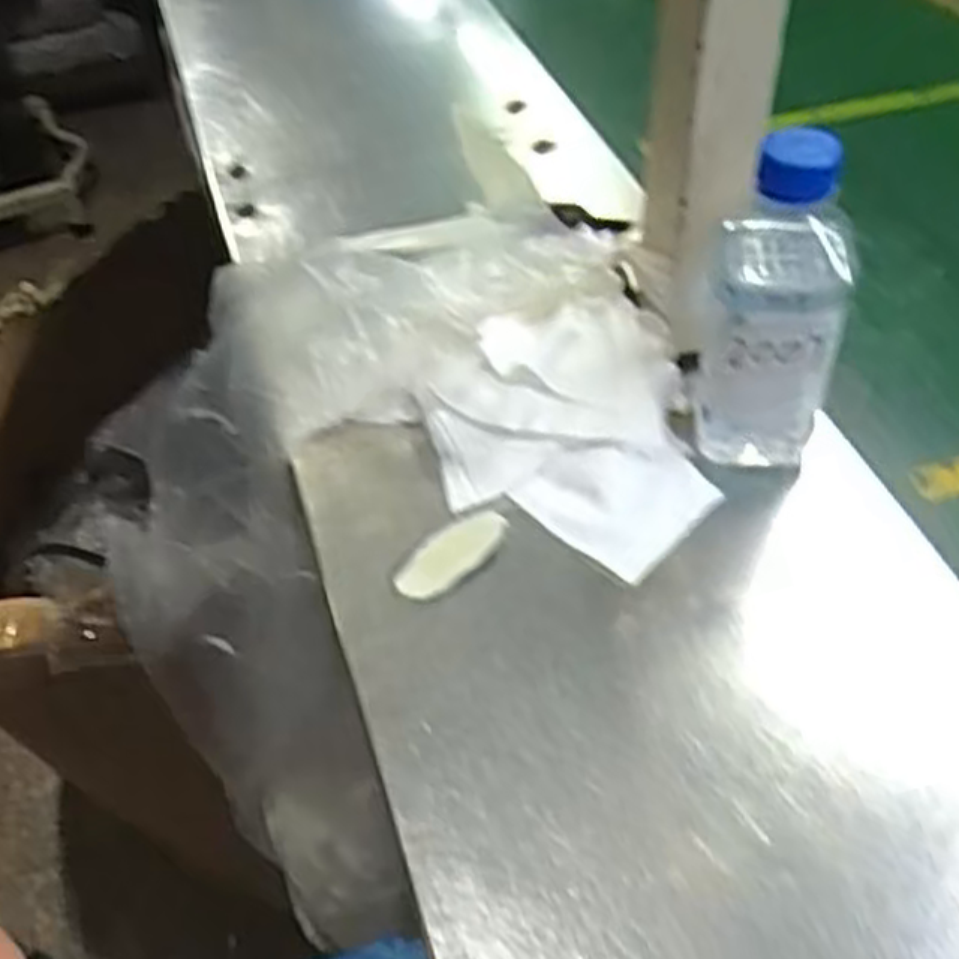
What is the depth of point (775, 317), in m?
0.477
